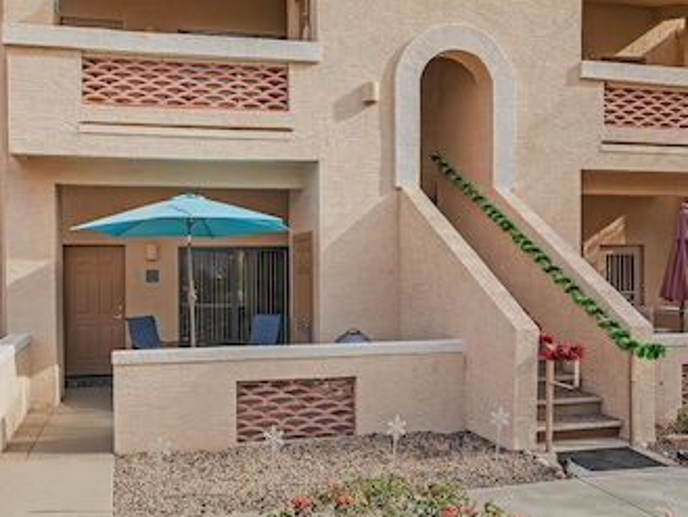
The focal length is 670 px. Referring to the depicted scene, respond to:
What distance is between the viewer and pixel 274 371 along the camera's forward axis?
8266 millimetres

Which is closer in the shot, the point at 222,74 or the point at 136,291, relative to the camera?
the point at 222,74

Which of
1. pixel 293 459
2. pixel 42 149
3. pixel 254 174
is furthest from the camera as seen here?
pixel 254 174

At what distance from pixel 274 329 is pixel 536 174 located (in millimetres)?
5064

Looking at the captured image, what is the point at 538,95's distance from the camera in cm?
1156

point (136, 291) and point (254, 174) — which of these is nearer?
point (254, 174)

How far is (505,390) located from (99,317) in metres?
8.09

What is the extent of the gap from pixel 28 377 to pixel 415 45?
7884 mm

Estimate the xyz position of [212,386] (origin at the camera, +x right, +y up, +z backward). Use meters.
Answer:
(-1.61, -1.55, -7.97)

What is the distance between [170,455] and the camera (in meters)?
7.66

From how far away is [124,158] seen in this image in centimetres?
960

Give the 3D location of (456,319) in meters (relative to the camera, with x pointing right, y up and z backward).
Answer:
(1.47, -0.81, -9.15)

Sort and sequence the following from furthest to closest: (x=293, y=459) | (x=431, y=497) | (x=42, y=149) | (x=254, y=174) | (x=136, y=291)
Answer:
(x=136, y=291), (x=254, y=174), (x=42, y=149), (x=293, y=459), (x=431, y=497)

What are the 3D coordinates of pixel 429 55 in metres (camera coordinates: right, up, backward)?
(1.31, 3.20, -10.92)

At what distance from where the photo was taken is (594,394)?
30.9 ft

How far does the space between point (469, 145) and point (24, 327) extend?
25.8 feet

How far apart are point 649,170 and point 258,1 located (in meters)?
7.62

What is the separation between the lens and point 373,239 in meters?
10.6

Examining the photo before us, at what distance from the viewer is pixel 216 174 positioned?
10.5 m

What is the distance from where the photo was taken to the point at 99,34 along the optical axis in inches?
368

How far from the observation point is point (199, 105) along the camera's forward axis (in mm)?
9898

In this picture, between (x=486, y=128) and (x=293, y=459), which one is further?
(x=486, y=128)

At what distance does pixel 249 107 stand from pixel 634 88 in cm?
670
